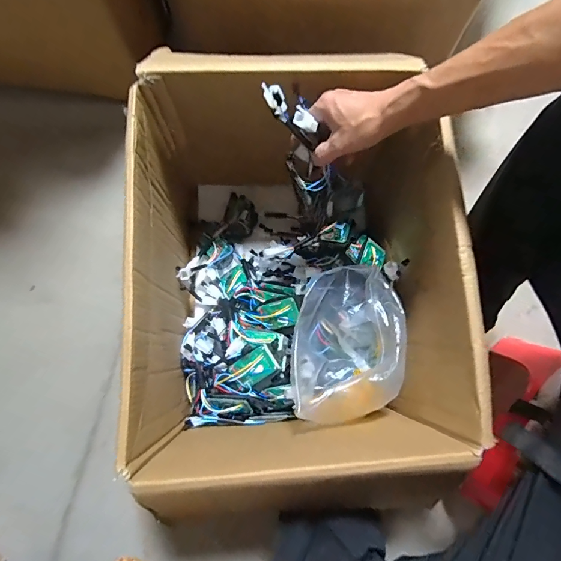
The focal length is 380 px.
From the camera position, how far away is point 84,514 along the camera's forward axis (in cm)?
69.8

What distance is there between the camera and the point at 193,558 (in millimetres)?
702

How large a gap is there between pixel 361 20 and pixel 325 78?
10.98 inches

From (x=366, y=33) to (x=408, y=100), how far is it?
1.372ft

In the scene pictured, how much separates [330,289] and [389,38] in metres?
0.49

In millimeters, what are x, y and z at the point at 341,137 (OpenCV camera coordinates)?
(74, -175, 469)

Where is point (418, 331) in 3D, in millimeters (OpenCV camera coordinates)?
(220, 81, 613)

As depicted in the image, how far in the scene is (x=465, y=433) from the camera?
0.48 m

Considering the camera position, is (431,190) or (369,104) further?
(431,190)

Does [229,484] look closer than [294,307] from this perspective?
Yes

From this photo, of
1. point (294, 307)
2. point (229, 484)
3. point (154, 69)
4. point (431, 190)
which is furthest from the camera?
point (294, 307)

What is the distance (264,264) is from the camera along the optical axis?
778 millimetres

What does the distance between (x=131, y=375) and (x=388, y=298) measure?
40.2 cm

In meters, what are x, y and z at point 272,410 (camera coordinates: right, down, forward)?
(-0.013, 0.232, 0.686)

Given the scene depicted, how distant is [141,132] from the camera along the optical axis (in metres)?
0.51

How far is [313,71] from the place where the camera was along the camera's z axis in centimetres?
51.0

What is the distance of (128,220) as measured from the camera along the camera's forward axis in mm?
467

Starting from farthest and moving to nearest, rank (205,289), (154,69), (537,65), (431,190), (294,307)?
(205,289)
(294,307)
(431,190)
(154,69)
(537,65)

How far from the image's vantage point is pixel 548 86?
361 mm

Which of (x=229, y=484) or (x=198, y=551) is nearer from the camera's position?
(x=229, y=484)

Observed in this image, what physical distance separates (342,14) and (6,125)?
2.969 ft

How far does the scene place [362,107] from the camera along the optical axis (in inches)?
17.69

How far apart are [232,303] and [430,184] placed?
0.41 meters
